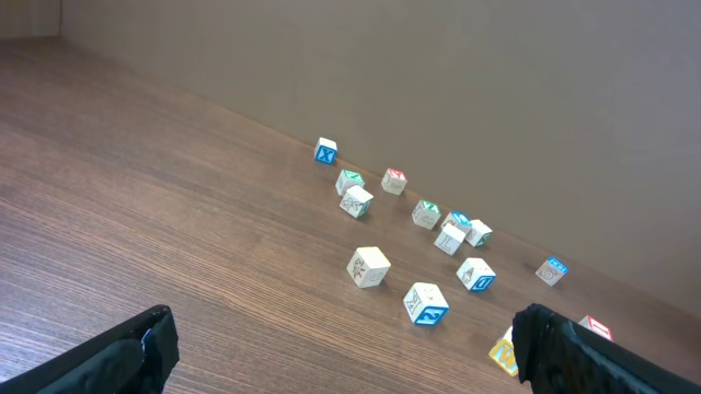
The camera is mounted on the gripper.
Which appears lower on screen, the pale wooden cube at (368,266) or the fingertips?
The fingertips are lower in the frame.
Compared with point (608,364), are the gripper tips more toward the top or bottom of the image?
The gripper tips are closer to the top edge than point (608,364).
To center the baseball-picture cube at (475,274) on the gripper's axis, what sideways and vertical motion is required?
The sideways and vertical offset from the gripper's axis to the baseball-picture cube at (475,274) is 15.5 centimeters right and 20.6 centimeters down.
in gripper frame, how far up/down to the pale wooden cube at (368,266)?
For the arm to point straight at the pale wooden cube at (368,266), its up/down shift in gripper coordinates is 14.9 centimeters down.
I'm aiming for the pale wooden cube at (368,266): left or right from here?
Relative to my fingers, the pale wooden cube at (368,266) is on my right.
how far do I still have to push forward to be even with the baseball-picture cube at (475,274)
The forward offset of the baseball-picture cube at (475,274) from the gripper's fingertips along the approach axis is 28.3 centimeters.
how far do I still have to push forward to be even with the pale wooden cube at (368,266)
For the fingertips to be even with the pale wooden cube at (368,266), the arm must advance 22.3 centimeters.
